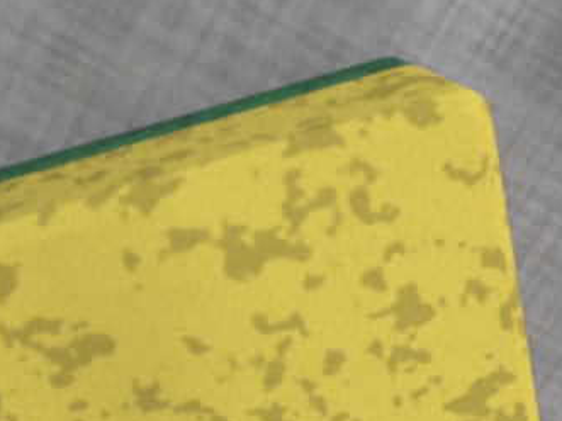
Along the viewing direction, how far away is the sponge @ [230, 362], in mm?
91 mm

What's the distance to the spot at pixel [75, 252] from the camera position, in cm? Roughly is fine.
8 cm

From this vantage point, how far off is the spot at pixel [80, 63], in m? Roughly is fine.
0.10 m

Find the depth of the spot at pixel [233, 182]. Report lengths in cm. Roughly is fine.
9 cm

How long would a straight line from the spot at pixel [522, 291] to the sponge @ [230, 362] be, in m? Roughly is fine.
0.05 m

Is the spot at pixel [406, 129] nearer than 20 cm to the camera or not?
yep

